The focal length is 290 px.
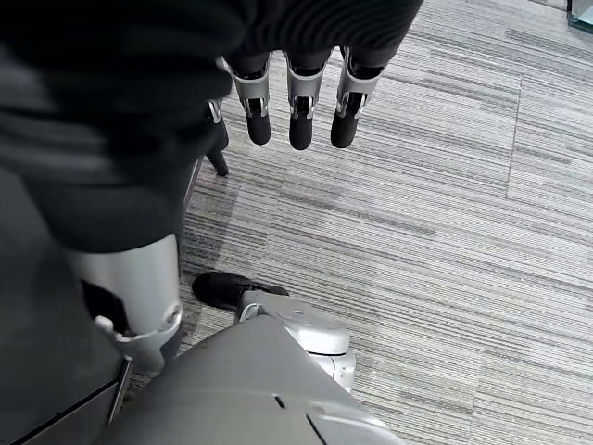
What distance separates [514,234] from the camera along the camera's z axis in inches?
22.62

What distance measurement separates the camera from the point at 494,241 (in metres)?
0.572

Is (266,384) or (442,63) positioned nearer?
(266,384)

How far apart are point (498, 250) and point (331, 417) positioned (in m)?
0.621

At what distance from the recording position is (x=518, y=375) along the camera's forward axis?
20.80 inches

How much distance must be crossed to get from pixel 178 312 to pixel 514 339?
2.172 feet

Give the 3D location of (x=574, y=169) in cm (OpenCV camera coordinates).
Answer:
(60.7, -13.9, 59.9)

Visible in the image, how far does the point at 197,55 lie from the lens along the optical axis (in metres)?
0.066

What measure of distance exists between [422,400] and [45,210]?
62.2cm

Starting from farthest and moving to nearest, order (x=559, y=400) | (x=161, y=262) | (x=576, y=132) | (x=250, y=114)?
(x=576, y=132) → (x=559, y=400) → (x=250, y=114) → (x=161, y=262)

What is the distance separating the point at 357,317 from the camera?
54.8 cm

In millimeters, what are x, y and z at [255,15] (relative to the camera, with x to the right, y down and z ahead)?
(-7, -56, 75)

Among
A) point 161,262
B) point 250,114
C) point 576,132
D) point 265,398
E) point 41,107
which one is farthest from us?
point 576,132

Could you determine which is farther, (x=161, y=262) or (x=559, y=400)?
(x=559, y=400)

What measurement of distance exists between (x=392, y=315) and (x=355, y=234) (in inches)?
6.60

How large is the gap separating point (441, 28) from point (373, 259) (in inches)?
22.32

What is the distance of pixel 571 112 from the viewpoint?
62.4cm

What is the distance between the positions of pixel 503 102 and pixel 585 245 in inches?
13.16

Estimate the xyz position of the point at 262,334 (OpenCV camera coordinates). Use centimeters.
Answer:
(-1.2, 6.0, 18.1)

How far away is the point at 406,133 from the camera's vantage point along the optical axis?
0.622 metres

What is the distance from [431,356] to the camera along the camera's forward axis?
0.534 meters

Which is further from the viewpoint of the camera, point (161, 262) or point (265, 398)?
point (265, 398)

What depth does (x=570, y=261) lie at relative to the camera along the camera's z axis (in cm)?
56.4
